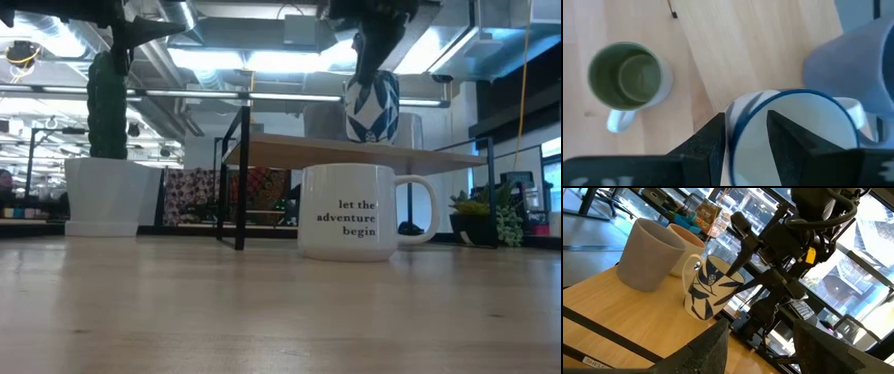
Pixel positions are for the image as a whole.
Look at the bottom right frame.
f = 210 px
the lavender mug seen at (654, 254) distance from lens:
315 millimetres.
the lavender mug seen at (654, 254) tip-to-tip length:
118 millimetres.
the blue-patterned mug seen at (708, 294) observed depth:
362 millimetres.
